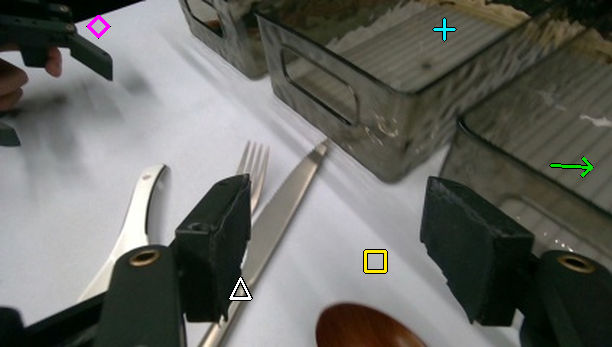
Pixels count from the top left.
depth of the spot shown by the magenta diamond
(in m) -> Maybe 0.428 m.
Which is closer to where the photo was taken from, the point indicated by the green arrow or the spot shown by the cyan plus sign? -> That's the point indicated by the green arrow.
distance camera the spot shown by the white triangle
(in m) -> I'd say 0.176 m.
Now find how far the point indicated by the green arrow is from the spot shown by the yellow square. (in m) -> Just about 0.159 m.
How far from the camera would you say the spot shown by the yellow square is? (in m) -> It's 0.182 m away.
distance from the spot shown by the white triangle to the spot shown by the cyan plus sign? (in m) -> About 0.327 m.
